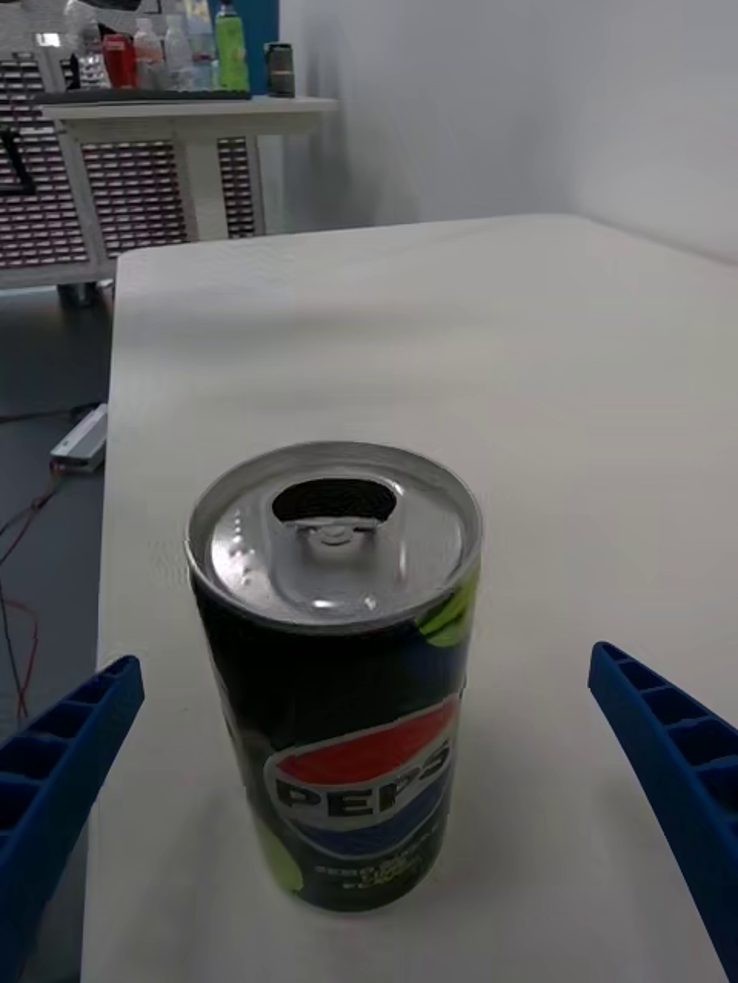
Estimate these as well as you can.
How wide should I open the fingers to get around the can? Measure in m. Leave out the unit. Answer: 0.047
Tell me the distance from the camera to the can. Measure in m. Leave out the unit. Answer: 0.091
